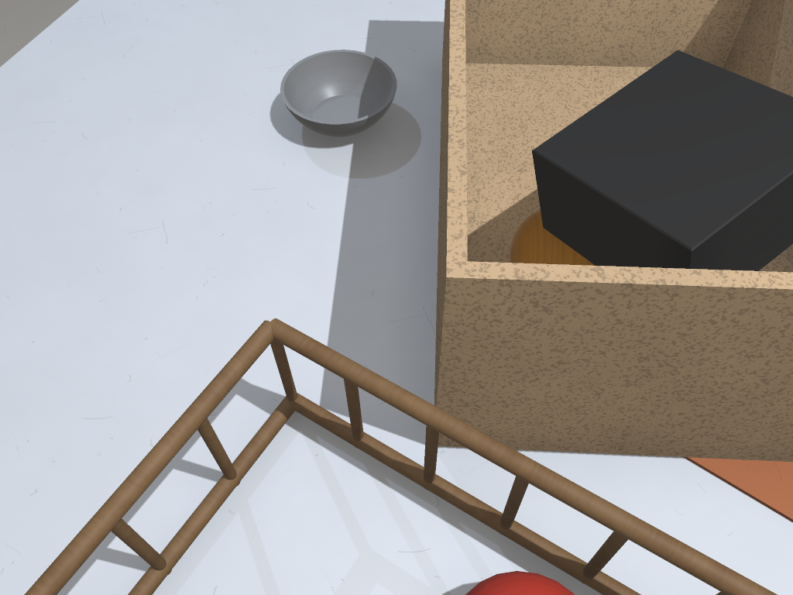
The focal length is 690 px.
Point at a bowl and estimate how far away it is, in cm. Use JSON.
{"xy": [338, 91], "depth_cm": 60.9}
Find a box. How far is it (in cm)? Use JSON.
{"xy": [674, 172], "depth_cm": 34.0}
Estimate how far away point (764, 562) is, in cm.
38.1
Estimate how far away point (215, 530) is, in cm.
39.5
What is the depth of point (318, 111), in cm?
59.8
